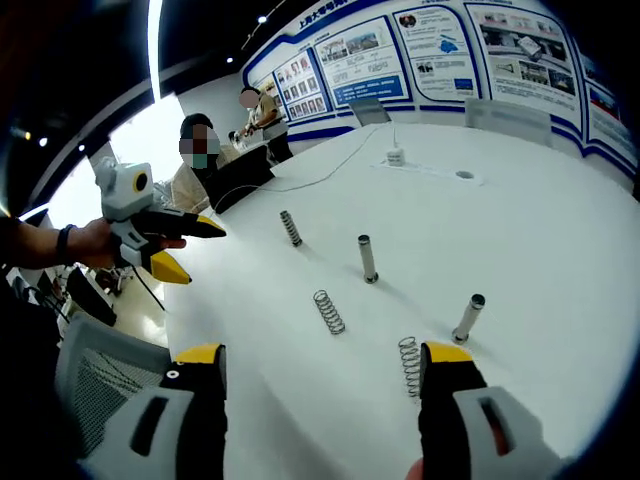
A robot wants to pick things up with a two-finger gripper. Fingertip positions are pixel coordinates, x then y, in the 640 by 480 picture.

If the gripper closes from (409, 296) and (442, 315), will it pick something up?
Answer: No

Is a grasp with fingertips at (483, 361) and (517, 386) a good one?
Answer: No

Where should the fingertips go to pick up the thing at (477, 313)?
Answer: [[450, 312], [485, 329]]

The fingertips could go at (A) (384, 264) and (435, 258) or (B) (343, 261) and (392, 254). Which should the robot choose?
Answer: B

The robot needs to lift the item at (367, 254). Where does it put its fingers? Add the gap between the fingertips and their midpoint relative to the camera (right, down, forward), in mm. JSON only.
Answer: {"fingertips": [[361, 272], [373, 250]], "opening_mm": 33, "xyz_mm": [45, 14, 215]}

